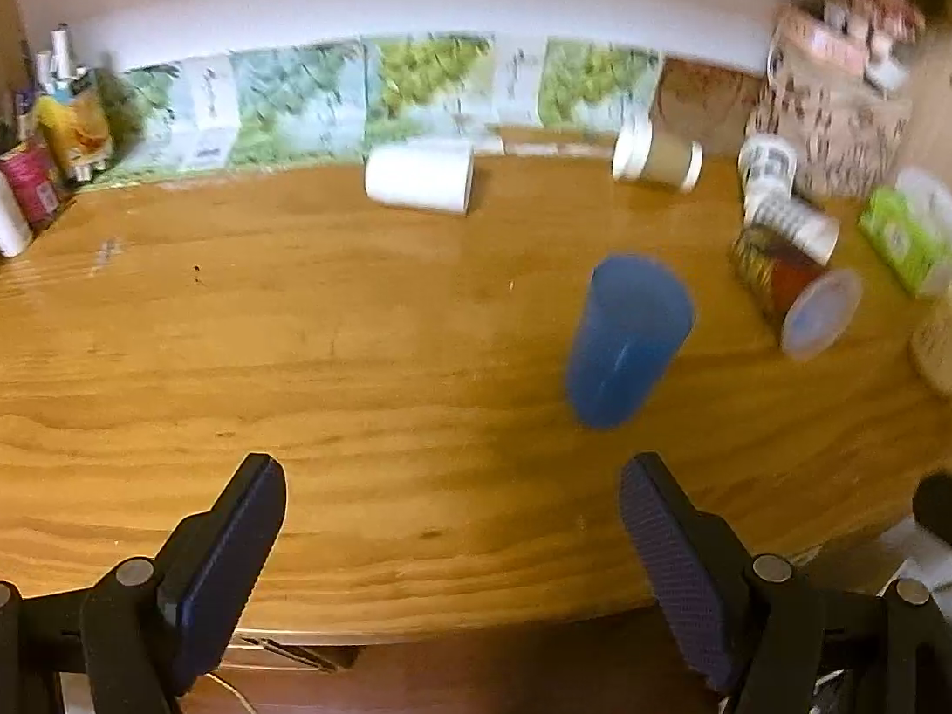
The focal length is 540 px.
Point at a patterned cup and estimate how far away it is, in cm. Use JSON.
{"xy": [795, 295], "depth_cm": 35.2}
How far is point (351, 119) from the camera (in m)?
0.595
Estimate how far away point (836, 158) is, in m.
0.522
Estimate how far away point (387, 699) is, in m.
0.770
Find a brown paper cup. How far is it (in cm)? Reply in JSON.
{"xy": [660, 161], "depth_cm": 49.5}
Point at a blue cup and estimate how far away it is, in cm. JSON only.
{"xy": [625, 342], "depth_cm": 27.0}
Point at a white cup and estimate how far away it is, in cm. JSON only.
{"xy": [420, 177], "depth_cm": 44.4}
